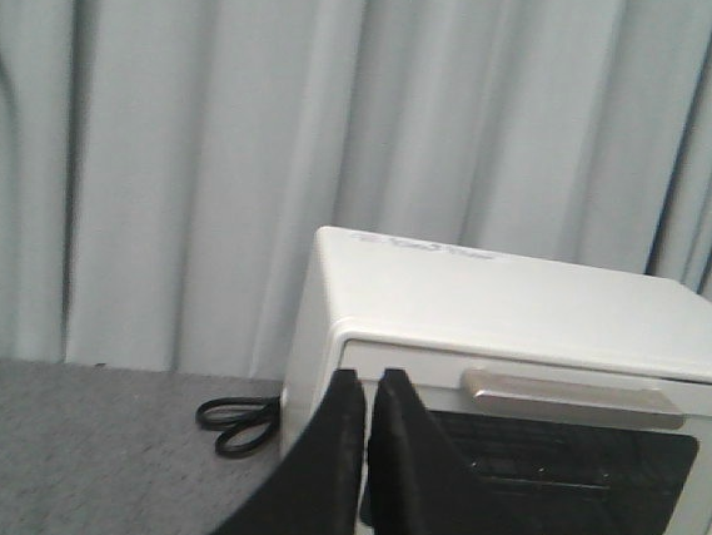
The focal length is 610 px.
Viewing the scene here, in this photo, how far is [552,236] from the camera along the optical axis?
66.5 cm

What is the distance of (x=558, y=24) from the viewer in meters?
0.601

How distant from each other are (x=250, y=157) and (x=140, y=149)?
102 millimetres

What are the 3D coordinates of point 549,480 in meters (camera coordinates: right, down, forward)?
(0.129, 0.141, 0.417)

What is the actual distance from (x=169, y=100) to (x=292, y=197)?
0.473 ft

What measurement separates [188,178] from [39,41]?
0.171 metres

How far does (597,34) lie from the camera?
60.0cm

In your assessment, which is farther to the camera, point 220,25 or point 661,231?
point 661,231

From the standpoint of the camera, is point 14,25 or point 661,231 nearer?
point 14,25

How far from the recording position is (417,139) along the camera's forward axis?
0.619m

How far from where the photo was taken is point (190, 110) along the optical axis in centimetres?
59.2

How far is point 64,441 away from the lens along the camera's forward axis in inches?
20.70

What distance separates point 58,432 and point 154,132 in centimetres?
27.6

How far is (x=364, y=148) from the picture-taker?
0.637 meters

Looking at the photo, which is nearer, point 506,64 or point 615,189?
point 506,64

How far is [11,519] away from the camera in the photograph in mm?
443

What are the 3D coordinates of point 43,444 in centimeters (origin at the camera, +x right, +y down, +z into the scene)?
(-25.2, 14.2, 51.8)

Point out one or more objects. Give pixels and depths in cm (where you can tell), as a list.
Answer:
- oven (521, 340): 38.4 cm
- coiled black cable (237, 420)
